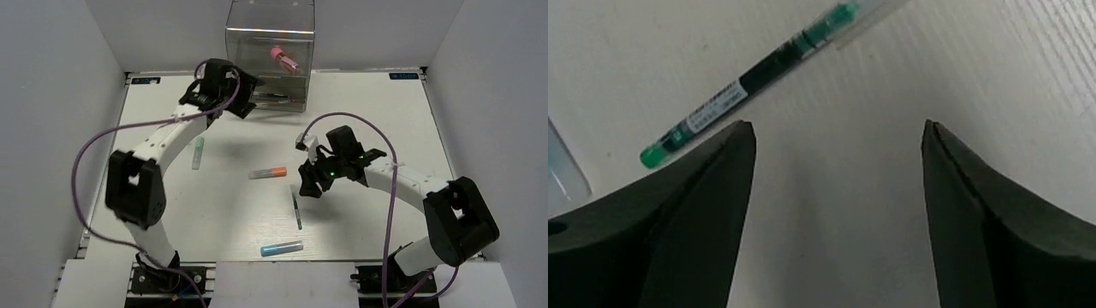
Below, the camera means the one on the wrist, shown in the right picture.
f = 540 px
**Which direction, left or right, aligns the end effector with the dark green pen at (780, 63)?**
left

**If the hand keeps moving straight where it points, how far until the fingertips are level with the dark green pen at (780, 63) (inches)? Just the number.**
2.2

